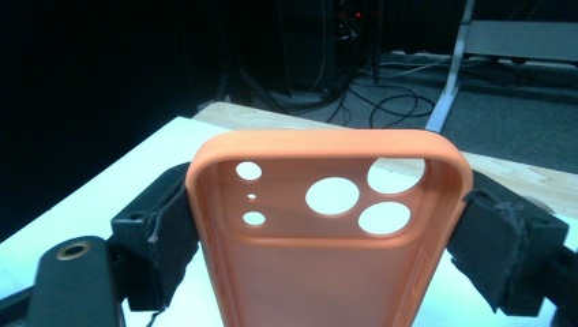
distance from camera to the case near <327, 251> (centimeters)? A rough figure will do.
Around 9 cm.
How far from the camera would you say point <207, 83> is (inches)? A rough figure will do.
Point <207, 83> sits about 58 in away.
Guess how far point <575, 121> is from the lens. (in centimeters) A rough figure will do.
Depth: 132 cm.
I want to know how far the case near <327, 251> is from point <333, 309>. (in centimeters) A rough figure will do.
About 4 cm apart.
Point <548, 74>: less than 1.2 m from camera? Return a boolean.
False
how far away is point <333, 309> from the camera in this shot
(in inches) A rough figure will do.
Approximately 5 in.
